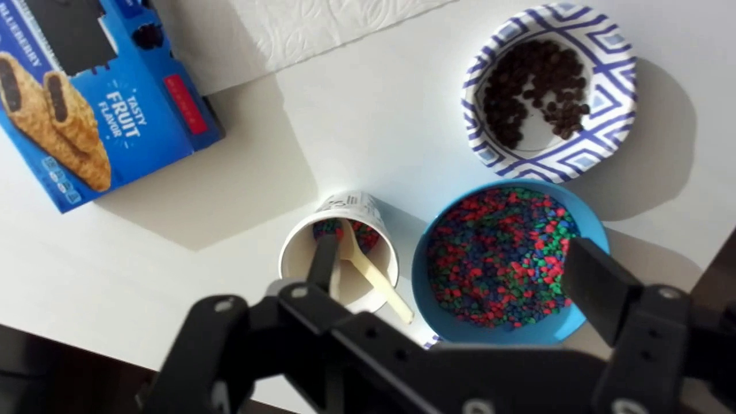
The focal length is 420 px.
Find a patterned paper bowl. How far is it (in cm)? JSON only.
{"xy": [548, 158], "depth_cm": 39.8}
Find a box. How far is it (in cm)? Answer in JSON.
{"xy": [106, 117], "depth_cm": 35.9}
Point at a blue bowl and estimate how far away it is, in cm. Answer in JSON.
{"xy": [548, 332], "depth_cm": 40.6}
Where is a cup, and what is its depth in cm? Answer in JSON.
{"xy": [348, 206], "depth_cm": 35.1}
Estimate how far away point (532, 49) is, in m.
0.374
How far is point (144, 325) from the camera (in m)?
0.472
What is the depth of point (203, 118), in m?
0.371
